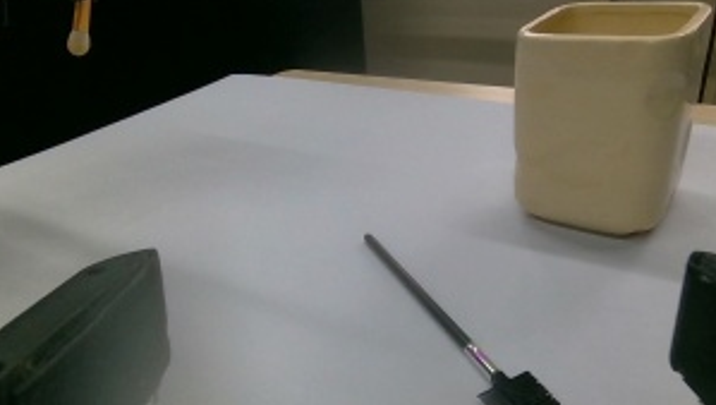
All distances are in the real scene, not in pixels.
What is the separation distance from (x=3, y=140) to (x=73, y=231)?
0.594m

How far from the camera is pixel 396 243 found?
0.314 m

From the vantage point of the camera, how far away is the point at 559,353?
0.725 ft

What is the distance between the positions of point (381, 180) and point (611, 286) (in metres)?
0.183

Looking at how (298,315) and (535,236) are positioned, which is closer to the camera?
(298,315)

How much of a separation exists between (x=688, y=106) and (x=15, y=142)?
0.943 m

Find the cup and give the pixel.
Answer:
(602, 113)

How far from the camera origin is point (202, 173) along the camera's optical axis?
0.453m

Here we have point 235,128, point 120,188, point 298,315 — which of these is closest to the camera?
point 298,315

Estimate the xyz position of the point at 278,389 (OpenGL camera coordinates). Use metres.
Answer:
(-0.035, -0.083, -0.227)

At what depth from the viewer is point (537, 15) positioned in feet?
4.832

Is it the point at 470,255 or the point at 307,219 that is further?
the point at 307,219

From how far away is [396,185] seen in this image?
381 millimetres

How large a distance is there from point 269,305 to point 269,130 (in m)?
0.275

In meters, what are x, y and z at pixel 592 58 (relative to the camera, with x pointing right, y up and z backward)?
(0.111, 0.068, -0.246)

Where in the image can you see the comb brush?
[456, 339]

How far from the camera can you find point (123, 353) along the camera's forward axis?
0.071 m

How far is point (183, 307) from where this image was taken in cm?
29.0

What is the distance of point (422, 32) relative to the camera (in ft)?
5.630
